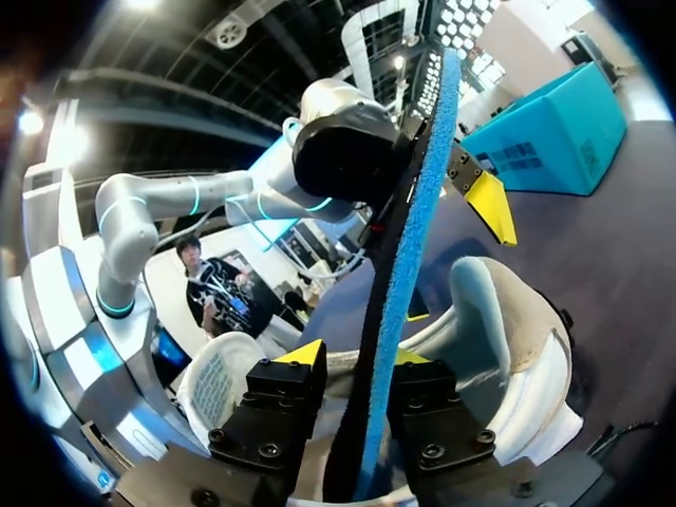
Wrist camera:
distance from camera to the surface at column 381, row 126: 0.6 ft
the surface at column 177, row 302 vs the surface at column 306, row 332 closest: The surface at column 306, row 332
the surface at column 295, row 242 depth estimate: 14.8 ft
